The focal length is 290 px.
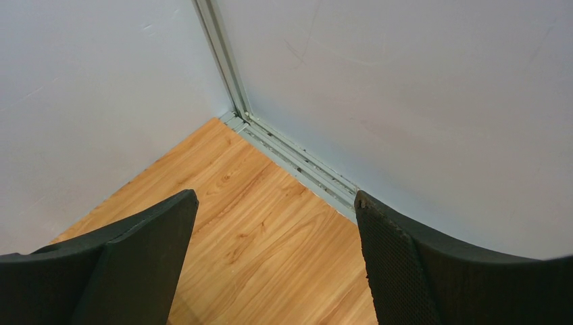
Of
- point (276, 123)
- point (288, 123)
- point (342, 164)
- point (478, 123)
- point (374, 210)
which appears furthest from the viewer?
point (276, 123)

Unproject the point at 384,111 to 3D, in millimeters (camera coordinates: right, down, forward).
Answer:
(128, -62, 369)

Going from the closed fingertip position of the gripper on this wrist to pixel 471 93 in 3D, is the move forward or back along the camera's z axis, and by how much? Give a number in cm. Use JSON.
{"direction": "forward", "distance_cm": 12.2}

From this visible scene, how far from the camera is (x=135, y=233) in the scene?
92 mm

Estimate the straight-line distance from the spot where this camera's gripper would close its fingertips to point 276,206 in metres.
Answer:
0.365

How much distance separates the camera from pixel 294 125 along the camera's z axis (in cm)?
57.8

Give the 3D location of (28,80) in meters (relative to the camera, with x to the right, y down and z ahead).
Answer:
(-0.345, -0.108, 0.389)

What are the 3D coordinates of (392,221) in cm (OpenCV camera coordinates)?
(3.7, 2.1, 9.9)

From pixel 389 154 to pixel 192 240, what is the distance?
0.349 meters

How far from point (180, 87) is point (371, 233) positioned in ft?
1.730

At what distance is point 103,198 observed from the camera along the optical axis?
56.4cm

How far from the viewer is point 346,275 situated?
429mm

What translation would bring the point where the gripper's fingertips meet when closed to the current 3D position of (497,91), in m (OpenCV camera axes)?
(0.194, -0.080, 0.104)

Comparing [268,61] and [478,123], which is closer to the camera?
[478,123]

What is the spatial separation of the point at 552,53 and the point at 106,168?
2.050ft

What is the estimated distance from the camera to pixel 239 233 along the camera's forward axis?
1.608 ft

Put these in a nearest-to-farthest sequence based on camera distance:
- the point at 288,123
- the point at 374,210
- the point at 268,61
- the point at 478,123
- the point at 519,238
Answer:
the point at 374,210 < the point at 478,123 < the point at 519,238 < the point at 268,61 < the point at 288,123

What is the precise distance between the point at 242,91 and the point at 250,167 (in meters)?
0.185

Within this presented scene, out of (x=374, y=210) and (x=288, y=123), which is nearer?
(x=374, y=210)

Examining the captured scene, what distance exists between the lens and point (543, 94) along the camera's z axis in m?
0.229

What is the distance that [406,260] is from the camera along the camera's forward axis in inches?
3.31

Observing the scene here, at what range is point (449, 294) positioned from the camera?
62 millimetres

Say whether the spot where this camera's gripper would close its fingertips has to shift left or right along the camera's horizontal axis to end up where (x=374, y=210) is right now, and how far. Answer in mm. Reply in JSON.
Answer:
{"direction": "right", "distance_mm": 42}

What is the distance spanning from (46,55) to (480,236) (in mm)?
636

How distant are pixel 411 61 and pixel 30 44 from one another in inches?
18.33

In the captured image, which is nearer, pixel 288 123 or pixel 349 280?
pixel 349 280

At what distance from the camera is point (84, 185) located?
0.521 m
